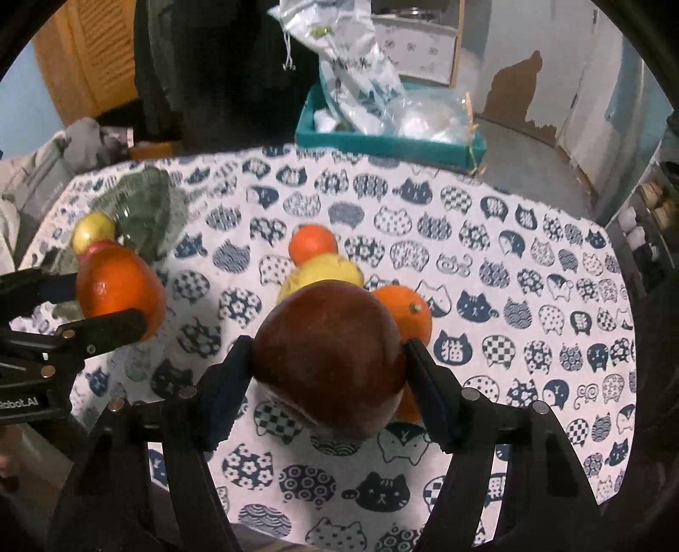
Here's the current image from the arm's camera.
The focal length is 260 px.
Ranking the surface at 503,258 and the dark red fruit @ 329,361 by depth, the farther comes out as the surface at 503,258.
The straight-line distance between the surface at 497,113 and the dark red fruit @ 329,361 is 174 cm.
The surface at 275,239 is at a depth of 27 cm.
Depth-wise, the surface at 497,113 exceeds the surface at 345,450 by 93 cm.
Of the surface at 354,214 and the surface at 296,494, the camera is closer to the surface at 296,494.
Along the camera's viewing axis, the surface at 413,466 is 15 cm out.
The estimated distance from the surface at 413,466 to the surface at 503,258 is 24 cm.
